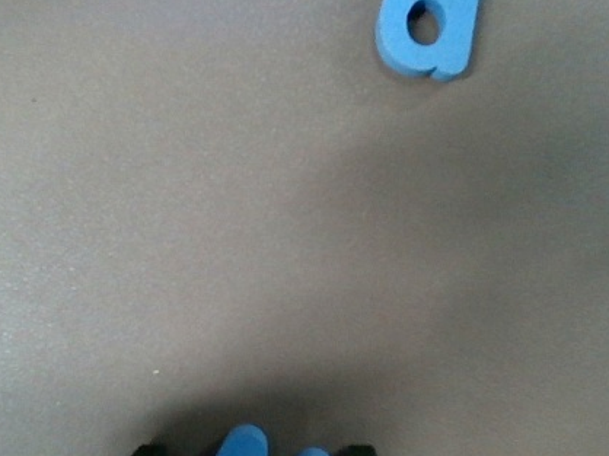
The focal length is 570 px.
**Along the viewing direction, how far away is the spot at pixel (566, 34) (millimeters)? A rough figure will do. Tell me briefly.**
Approximately 154 mm.

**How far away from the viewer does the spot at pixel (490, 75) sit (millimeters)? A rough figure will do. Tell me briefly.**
Around 153 mm.

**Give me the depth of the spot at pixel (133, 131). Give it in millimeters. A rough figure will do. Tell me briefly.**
Depth: 148 mm.

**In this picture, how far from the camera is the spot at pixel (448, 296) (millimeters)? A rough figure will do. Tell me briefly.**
Roughly 151 mm.

